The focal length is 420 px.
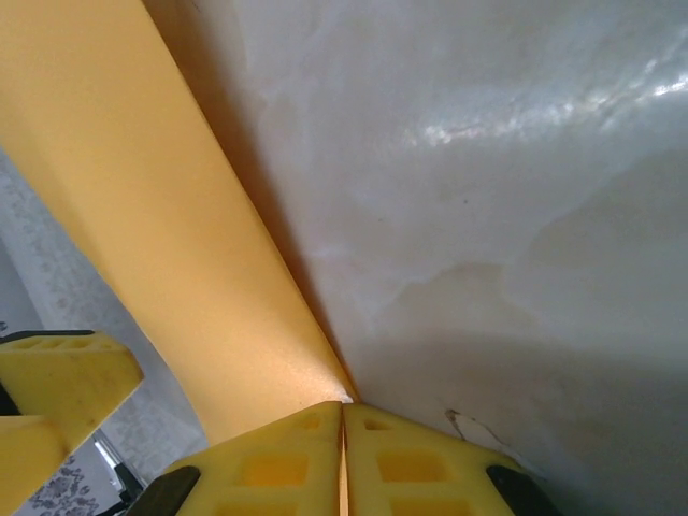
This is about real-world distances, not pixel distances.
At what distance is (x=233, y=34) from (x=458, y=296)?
0.06 metres

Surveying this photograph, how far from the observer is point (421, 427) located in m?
0.08

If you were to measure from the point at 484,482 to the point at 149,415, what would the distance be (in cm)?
25.9

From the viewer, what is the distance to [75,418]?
0.17 meters

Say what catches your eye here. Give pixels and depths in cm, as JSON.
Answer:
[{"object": "paper", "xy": [140, 215], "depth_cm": 11.9}]

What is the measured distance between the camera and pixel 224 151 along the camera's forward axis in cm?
9.0

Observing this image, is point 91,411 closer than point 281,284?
No

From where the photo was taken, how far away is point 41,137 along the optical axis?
0.14 m

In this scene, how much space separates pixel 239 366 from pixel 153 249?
4.2 centimetres

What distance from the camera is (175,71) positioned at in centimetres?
8.4

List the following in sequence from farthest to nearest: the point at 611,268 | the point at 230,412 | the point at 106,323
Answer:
1. the point at 106,323
2. the point at 230,412
3. the point at 611,268

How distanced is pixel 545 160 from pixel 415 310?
31 mm

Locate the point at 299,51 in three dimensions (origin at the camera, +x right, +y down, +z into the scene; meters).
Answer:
(-0.007, -0.032, 0.064)

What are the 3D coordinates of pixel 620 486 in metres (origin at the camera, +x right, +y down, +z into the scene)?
(0.035, 0.028, 0.053)

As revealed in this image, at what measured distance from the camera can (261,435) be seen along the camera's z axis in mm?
73

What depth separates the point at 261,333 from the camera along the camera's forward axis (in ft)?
0.33

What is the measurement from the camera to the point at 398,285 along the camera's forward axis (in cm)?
6.8

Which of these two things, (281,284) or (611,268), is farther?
(281,284)
